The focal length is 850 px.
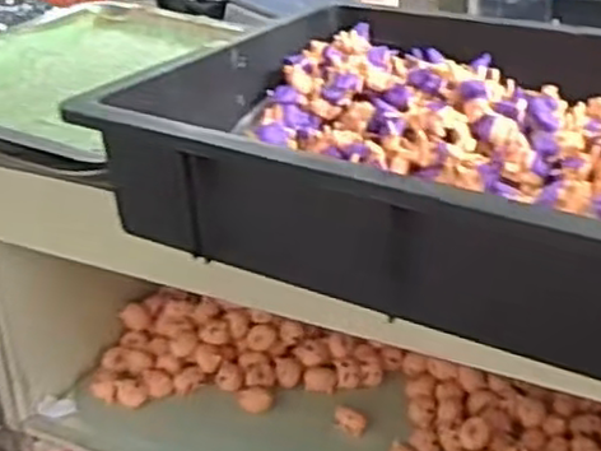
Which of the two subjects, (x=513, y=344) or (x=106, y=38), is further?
(x=106, y=38)

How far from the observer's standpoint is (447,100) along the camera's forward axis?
61.9cm

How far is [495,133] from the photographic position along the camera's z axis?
0.582 meters

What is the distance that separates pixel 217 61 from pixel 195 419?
347 mm

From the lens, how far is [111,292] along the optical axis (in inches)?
33.64

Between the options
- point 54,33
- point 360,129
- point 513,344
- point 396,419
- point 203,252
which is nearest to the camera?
point 513,344

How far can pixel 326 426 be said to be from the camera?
77.2cm

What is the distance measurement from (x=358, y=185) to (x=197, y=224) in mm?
111

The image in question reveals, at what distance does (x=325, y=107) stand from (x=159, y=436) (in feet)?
1.120

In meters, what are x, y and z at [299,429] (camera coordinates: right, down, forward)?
(0.001, 0.179, 0.769)

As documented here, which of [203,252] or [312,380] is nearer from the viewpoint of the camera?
[203,252]

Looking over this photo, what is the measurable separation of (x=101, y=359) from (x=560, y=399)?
43.8 centimetres

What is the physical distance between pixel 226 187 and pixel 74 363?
1.435ft

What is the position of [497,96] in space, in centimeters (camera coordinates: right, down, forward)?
(14.2, -9.3, 59.9)

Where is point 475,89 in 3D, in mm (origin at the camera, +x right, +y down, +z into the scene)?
(128, -99, 608)

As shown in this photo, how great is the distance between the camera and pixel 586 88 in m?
0.613

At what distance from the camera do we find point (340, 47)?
0.665 meters

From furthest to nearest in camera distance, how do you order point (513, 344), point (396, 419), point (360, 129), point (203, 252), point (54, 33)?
1. point (54, 33)
2. point (396, 419)
3. point (360, 129)
4. point (203, 252)
5. point (513, 344)

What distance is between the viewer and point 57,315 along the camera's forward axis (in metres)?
0.815

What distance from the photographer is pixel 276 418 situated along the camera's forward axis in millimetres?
783

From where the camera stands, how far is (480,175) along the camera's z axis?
56.4 cm

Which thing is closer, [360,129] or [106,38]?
[360,129]

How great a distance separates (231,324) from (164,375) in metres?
0.077
